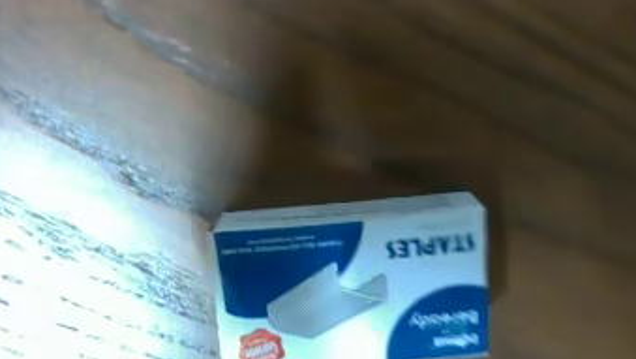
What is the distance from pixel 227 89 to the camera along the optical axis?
121mm

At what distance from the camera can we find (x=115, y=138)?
12.3cm

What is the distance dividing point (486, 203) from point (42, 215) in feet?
0.300

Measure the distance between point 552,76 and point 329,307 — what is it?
6.4 centimetres

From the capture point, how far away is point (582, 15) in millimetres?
118

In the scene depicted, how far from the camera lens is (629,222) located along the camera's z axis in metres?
0.129

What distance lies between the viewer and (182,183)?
126 millimetres

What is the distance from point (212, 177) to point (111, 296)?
0.113ft

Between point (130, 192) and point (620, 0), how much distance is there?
0.105 m

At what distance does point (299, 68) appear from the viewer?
0.120m

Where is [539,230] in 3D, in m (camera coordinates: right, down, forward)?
(0.048, 0.011, 0.129)

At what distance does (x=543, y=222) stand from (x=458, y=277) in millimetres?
28

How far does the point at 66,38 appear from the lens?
4.67 inches

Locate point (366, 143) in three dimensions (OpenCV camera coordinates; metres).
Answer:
(0.010, -0.007, 0.124)

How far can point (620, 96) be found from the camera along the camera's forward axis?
0.122m

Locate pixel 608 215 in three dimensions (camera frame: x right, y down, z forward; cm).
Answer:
(6.4, 0.8, 12.8)

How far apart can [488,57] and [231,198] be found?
59 millimetres

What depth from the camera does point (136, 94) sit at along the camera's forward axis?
0.398ft

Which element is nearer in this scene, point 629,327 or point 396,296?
point 396,296
